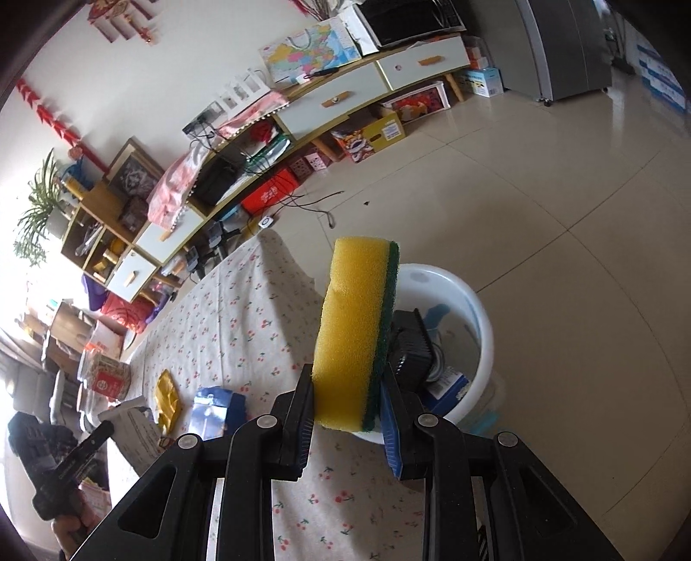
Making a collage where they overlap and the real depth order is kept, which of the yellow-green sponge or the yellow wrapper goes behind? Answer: The yellow wrapper.
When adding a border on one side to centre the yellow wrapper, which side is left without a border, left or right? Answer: Right.
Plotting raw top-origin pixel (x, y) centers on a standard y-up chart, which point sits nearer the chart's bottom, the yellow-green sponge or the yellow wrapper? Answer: The yellow-green sponge.
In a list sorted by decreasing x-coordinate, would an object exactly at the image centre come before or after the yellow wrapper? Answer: Before.
